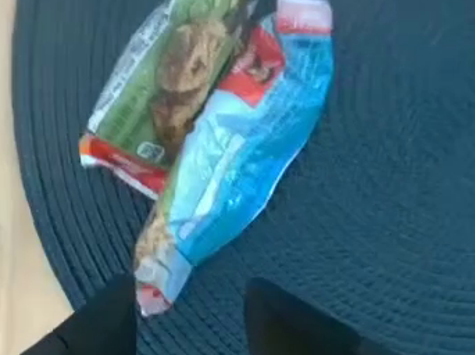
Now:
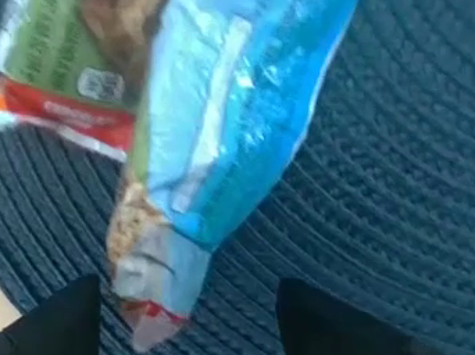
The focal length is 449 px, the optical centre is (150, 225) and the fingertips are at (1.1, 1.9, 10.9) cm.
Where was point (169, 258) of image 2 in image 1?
[170, 264]
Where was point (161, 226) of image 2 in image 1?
[170, 245]
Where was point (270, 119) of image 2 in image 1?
[245, 194]
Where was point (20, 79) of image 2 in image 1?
[102, 138]
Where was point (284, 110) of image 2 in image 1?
[254, 190]
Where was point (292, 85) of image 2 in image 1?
[263, 175]
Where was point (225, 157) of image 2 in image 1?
[214, 212]
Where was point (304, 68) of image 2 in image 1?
[272, 166]
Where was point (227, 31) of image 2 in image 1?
[230, 140]
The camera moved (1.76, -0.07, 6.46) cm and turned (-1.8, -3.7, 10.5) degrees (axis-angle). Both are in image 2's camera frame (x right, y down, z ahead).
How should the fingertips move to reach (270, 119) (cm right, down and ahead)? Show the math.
In image 1: (245, 194)
Lens distortion: small
Without the rotation = (245, 194) rotated by (1.8, 3.7, -10.5) degrees = (267, 159)
Parallax in y = 159 - 119 = 40 px
Pixels from centre = 159 - 225 = -66 px
Depth = (focal length * move down - pixels from centre * move ahead) / parallax = (449 * (-0.07) - (-66) * 6.46) / 40 = (-31.43 - (-426.36)) / 40 = 394.93 / 40 = 9.9 cm
Right of the camera = (x - centre x) * depth / focal length = (270 - 150) * 9.9 / 449 = 2.6 cm
Down from the camera = (y - centre y) * depth / focal length = (119 - 225) * 9.9 / 449 = -2.3 cm
Offset = (right, down, depth) - fingertips = (2.6, -2.3, 9.9) - (1.1, 1.9, 10.9) = (1.5, -4.2, -1.0) cm
Would closing now pinch that exact spot? no
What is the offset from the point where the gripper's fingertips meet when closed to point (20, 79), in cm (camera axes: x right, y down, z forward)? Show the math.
In image 1: (102, 138)
Lens distortion: small
Without the rotation = (102, 138) rotated by (1.8, 3.7, -10.5) degrees = (114, 131)
Parallax in x = 114 - 20 = 94 px
Pixels from centre = 114 - 150 = -36 px
Depth = (focal length * move right - pixels from centre * move ahead) / parallax = (449 * 1.76 - (-36) * 6.46) / 94 = (790.24 - (-232.56)) / 94 = 1022.8 / 94 = 10.9 cm
Right of the camera = (x - centre x) * depth / focal length = (20 - 150) * 10.9 / 449 = -3.2 cm
Down from the camera = (y - centre y) * depth / focal length = (79 - 225) * 10.9 / 449 = -3.5 cm
Offset = (right, down, depth) - fingertips = (-3.2, -3.5, 10.9) - (1.1, 1.9, 10.9) = (-4.3, -5.4, 0.0) cm
Would closing now pinch that exact spot? no
